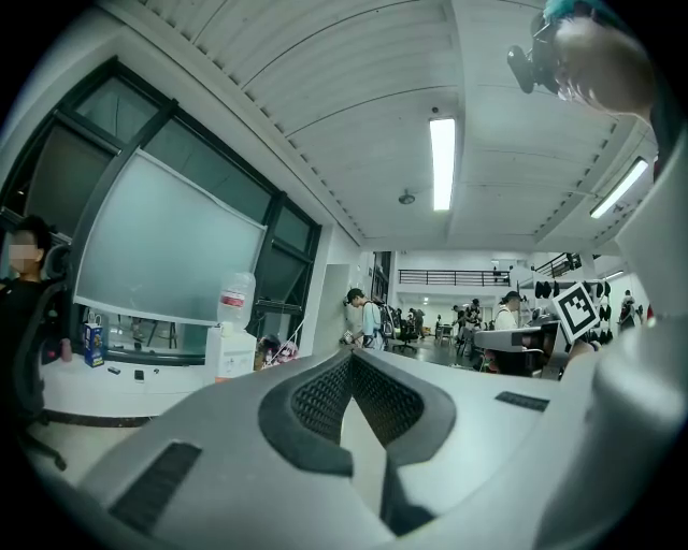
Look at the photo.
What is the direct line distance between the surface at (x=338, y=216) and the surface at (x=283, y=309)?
Roughly 171 centimeters
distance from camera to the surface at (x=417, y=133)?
Roughly 120 centimeters
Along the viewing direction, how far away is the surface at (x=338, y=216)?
Roughly 264 centimeters
